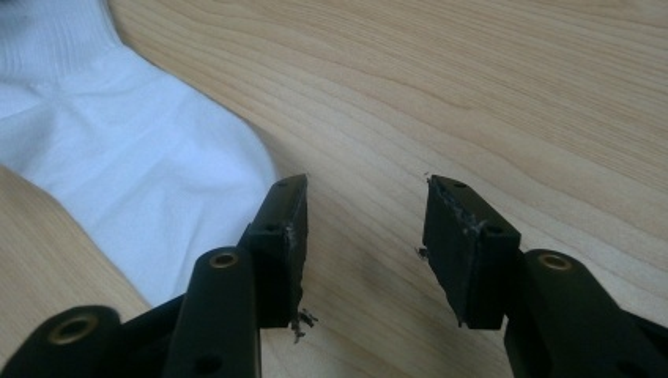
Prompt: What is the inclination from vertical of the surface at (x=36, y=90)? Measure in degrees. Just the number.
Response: 70

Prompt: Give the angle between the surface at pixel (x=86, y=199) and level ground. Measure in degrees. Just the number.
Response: 3

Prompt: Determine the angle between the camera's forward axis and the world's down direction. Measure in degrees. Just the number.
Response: 24

